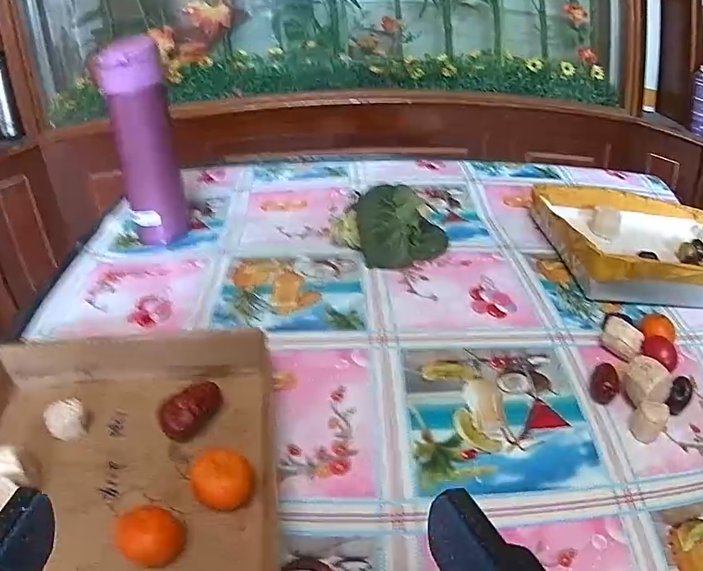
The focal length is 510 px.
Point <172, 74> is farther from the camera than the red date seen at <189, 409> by 96.8 cm.
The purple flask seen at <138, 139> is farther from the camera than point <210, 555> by 24.0 cm.
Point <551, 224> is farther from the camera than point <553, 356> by 13.3 cm.
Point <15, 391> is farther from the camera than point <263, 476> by 5.6 cm.
